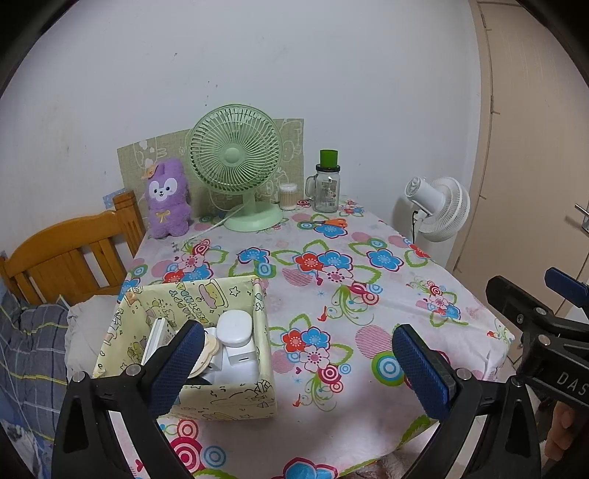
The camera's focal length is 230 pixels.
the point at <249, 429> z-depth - 7.9 in
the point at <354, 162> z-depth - 30.0 in
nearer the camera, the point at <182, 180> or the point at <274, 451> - The point at <274, 451>
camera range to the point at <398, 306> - 14.1 in
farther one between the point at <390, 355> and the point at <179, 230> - The point at <179, 230>
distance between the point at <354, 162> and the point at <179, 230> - 25.0 in
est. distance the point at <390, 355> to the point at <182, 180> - 24.8 in
